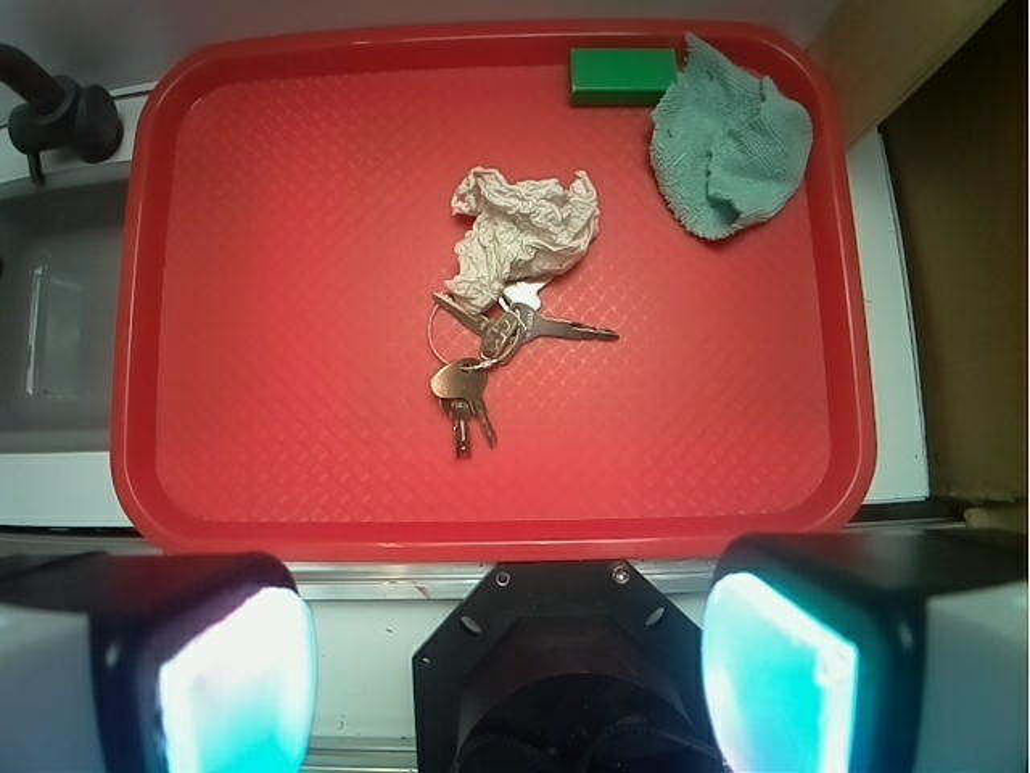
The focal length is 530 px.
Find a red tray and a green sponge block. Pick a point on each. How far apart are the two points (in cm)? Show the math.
Red tray: at (292, 467), depth ≈ 28.9 cm
Green sponge block: at (623, 76), depth ≈ 29.8 cm
Gap across the image ≈ 29.1 cm
Depth gap = 29.8 - 28.9 = 0.9 cm
Distance = sqrt(gap across the image^2 + depth gap^2) = sqrt(29.1^2 + 0.9^2) = 29.1 cm
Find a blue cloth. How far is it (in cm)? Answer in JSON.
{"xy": [733, 144], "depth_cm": 29.1}
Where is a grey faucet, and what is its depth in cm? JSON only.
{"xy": [57, 110], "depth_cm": 28.5}
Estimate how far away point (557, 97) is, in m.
0.307
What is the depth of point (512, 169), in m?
0.303
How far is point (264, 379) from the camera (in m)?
0.294
